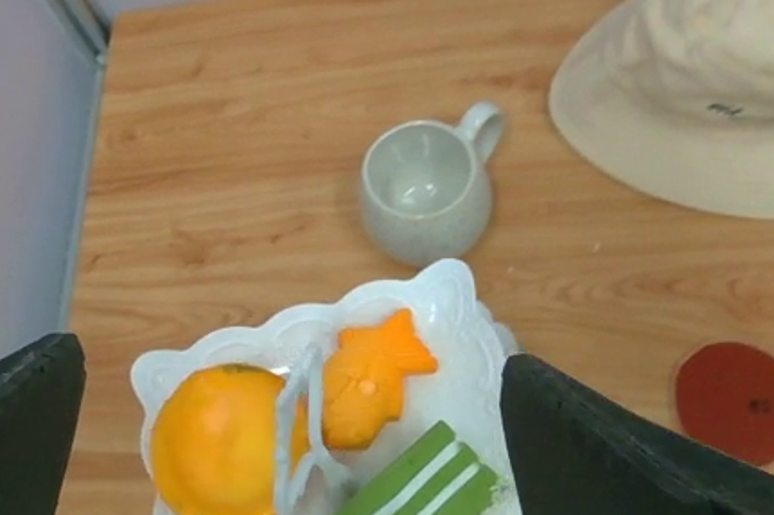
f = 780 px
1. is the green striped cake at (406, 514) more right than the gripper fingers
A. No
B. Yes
B.
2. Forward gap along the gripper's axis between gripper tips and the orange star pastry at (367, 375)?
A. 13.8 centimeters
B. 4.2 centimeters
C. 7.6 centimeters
C.
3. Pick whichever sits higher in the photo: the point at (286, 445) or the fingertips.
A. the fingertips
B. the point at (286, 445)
A.
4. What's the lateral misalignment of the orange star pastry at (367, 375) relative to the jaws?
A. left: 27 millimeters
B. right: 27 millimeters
B.
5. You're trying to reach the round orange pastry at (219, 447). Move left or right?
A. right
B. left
B.
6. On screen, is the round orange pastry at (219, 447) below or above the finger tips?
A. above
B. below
B.
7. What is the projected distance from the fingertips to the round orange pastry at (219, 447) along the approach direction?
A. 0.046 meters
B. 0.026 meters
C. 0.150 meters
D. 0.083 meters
A.
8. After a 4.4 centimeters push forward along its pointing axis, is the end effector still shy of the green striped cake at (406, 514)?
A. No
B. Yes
A.
